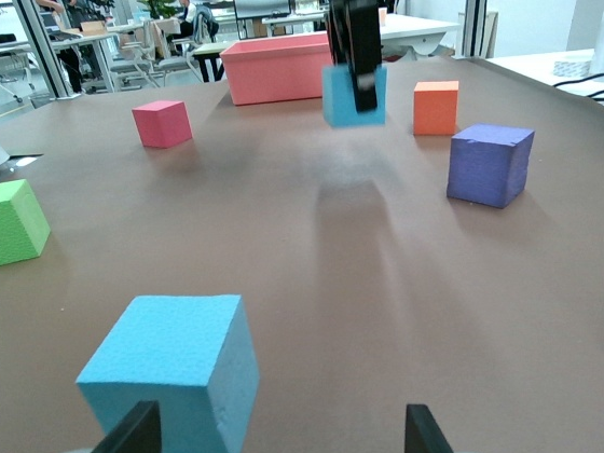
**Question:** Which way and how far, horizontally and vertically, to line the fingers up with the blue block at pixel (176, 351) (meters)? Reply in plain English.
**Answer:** Translate 0.050m left and 0.017m up.

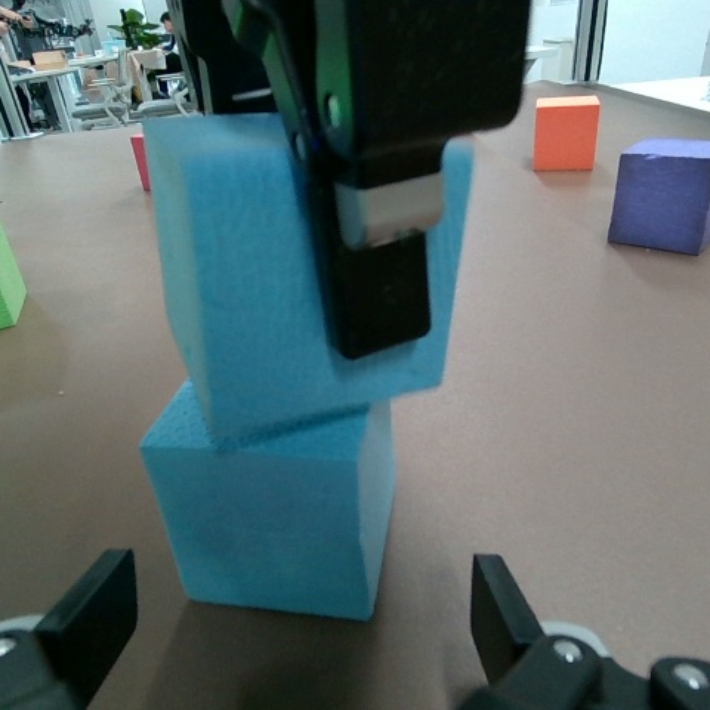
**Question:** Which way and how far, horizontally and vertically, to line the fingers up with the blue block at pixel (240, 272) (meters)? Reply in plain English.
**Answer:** Translate 0.012m left and 0.082m up.

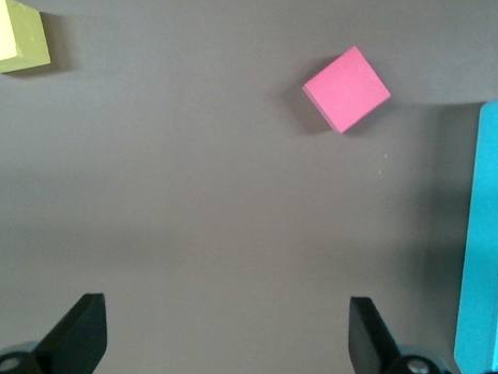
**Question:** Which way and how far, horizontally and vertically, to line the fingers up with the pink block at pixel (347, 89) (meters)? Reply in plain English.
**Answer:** Translate 0.098m right and 0.095m up.

